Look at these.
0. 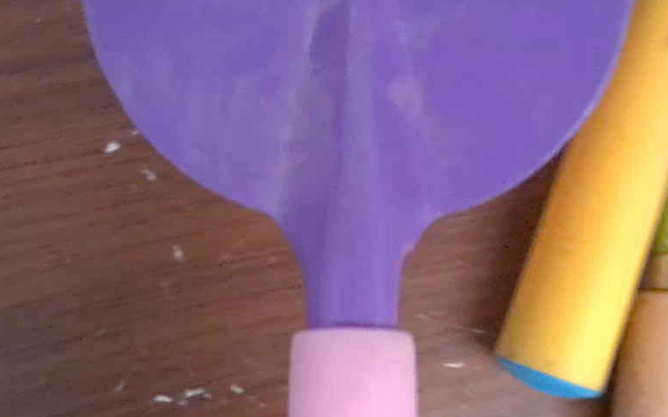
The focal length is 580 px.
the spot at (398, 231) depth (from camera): 9 centimetres
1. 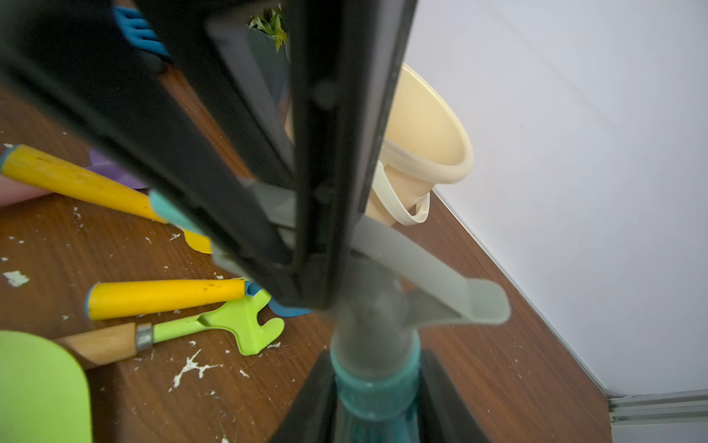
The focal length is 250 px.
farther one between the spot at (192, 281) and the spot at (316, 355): the spot at (316, 355)
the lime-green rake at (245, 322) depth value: 23 centimetres
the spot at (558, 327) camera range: 53 centimetres
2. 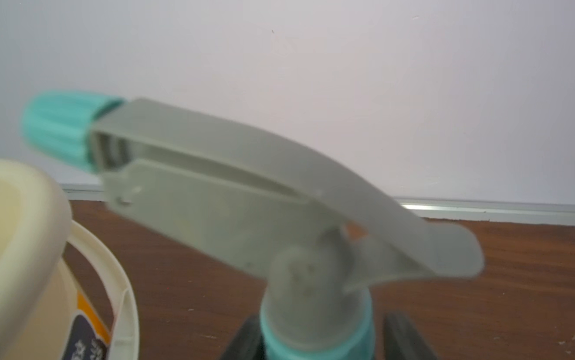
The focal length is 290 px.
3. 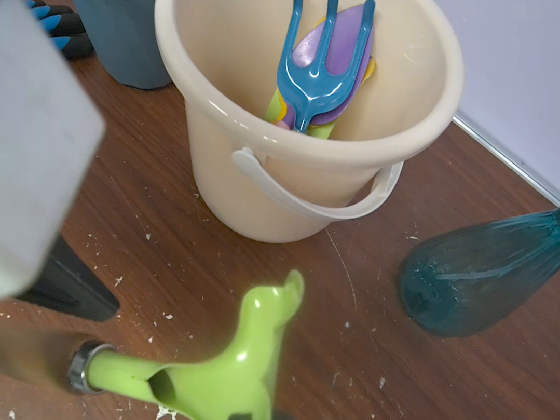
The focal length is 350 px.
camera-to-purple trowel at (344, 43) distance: 31 centimetres
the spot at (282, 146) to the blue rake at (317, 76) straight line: 13 centimetres
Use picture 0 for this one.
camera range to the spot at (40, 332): 14 centimetres
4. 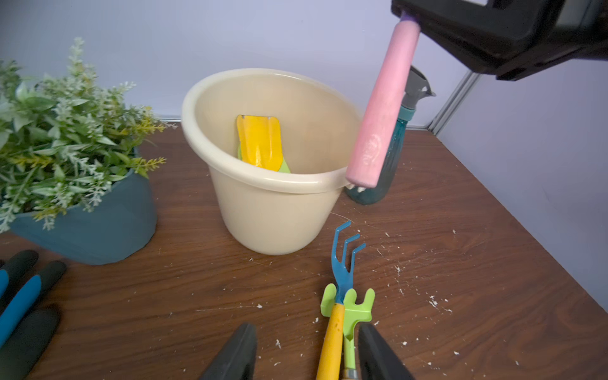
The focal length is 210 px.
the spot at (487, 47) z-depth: 12 centimetres
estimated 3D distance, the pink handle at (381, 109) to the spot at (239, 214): 18 centimetres
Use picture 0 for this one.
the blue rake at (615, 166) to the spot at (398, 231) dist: 7 centimetres
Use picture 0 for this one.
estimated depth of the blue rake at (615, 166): 13 centimetres
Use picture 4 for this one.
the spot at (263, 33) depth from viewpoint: 45 centimetres
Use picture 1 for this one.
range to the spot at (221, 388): 21 centimetres
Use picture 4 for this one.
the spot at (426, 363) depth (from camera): 29 centimetres
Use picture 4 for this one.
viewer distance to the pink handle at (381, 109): 15 centimetres
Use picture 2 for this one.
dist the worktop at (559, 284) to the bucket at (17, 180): 42 centimetres
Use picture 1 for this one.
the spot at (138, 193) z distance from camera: 25 centimetres
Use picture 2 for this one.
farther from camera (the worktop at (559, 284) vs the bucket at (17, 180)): the worktop
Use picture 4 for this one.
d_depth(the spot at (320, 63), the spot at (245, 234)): 24 centimetres
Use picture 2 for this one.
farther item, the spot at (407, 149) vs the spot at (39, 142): the spot at (407, 149)
